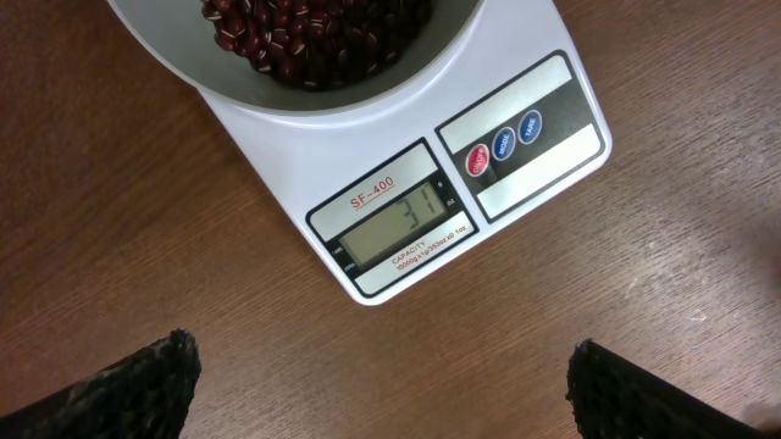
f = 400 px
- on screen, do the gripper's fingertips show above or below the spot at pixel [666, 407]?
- The gripper's fingertips appear above the spot at pixel [666, 407] in the image.
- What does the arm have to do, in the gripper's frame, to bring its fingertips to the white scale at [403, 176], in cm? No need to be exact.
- 1 centimeter right / 1 centimeter up / 11 centimeters forward.
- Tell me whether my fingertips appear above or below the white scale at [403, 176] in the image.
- The fingertips appear below the white scale at [403, 176] in the image.
